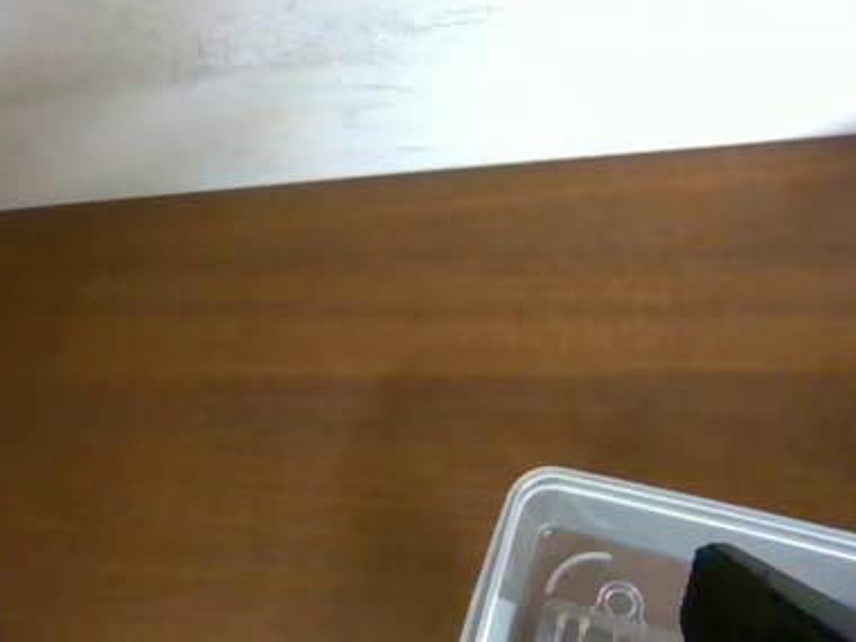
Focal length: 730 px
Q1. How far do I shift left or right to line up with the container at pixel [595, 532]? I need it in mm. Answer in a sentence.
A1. The lateral move that lines the hand up with the container at pixel [595, 532] is 135 mm right.

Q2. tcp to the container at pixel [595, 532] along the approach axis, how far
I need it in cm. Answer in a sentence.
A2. Only counting the approach direction, the container at pixel [595, 532] is forward of the fingertip plane by 23.3 cm.

